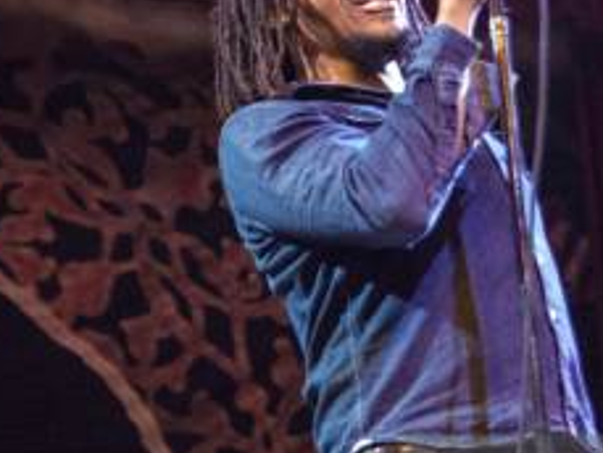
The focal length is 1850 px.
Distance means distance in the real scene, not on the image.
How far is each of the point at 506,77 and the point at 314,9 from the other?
13.6 inches

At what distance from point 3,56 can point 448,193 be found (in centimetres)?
452

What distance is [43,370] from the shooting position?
6090 mm

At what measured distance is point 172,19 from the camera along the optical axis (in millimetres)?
6696

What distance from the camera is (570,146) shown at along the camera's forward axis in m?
7.15

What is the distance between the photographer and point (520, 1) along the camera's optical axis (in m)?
6.81

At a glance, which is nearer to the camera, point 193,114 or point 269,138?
point 269,138

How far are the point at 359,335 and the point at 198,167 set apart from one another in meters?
4.52

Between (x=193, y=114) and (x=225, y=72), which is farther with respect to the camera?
(x=193, y=114)

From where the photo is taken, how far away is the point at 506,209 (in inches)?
84.7

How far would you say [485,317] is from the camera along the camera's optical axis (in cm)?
201

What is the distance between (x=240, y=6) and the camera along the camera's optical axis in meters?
2.42

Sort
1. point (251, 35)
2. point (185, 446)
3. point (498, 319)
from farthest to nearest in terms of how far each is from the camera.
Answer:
point (185, 446)
point (251, 35)
point (498, 319)

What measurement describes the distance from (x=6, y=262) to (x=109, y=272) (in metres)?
0.36

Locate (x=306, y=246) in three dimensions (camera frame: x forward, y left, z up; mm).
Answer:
(2077, -6, -22)

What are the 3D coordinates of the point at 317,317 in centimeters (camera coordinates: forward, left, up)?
(212, -2, -10)

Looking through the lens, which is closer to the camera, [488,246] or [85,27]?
[488,246]

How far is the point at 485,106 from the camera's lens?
2.11 metres

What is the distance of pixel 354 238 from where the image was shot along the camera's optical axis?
6.45 feet

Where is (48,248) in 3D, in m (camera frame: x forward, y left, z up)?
(6.22, 0.85, -0.08)

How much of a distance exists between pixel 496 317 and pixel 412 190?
0.63 ft

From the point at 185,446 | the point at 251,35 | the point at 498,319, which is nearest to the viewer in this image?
the point at 498,319

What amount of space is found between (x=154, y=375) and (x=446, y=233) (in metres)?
4.26
